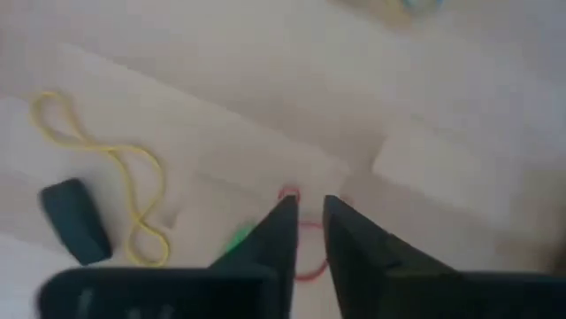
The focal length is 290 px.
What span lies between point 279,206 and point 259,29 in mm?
137

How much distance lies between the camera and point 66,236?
0.185 meters

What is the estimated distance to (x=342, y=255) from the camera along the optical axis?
0.082 metres

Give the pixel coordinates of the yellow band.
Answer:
[129,189]

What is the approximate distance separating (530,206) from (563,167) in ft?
0.118

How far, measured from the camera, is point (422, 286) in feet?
0.151

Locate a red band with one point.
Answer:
(300,232)

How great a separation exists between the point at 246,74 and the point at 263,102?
21 millimetres

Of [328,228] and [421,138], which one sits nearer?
[328,228]

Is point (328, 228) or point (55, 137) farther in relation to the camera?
point (55, 137)

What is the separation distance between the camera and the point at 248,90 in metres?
0.193

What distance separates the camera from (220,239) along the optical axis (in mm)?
209

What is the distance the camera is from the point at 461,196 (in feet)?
0.698

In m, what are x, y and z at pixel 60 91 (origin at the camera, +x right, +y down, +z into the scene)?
(-0.144, -0.043, 0.187)

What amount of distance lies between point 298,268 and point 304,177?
70mm

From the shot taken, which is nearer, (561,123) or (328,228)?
(328,228)

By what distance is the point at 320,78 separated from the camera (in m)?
0.194

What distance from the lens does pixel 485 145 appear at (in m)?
0.207

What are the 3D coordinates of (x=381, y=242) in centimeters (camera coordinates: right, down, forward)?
(2.4, 2.0, 6.9)
